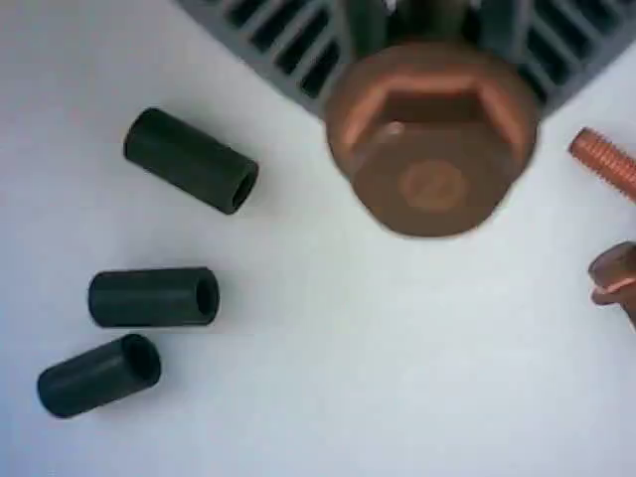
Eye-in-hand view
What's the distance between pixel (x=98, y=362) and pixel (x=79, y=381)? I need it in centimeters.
1.1 cm.
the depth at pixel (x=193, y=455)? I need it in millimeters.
233 mm.
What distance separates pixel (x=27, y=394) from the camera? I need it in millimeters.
220 mm.
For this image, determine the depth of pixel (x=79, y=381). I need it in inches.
8.0 in.
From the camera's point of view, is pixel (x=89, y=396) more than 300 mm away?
No.
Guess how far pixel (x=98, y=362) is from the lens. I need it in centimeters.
20.5 cm.
